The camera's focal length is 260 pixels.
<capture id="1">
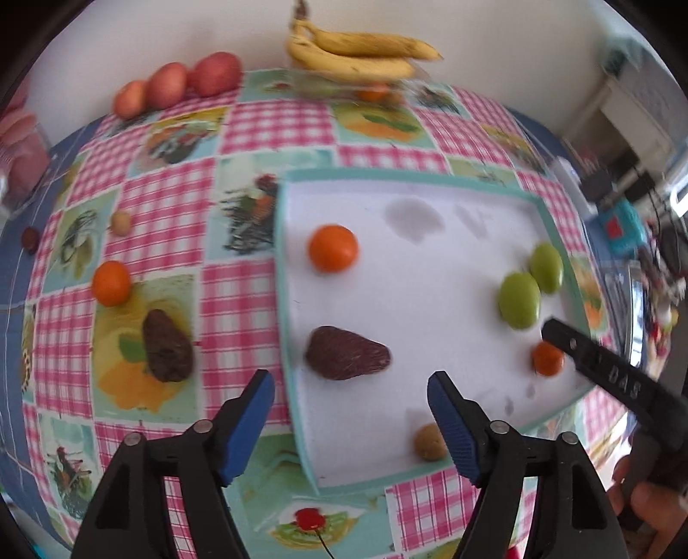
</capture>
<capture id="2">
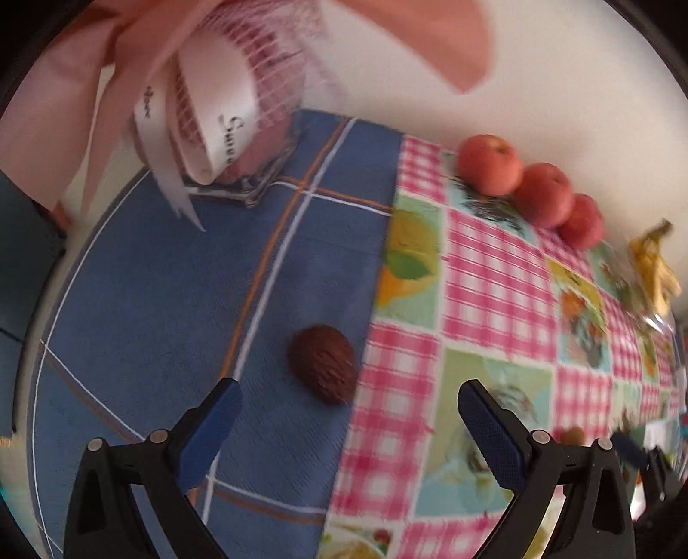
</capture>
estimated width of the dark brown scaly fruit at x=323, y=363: 3.6 cm
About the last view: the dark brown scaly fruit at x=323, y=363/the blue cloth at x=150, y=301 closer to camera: the dark brown scaly fruit
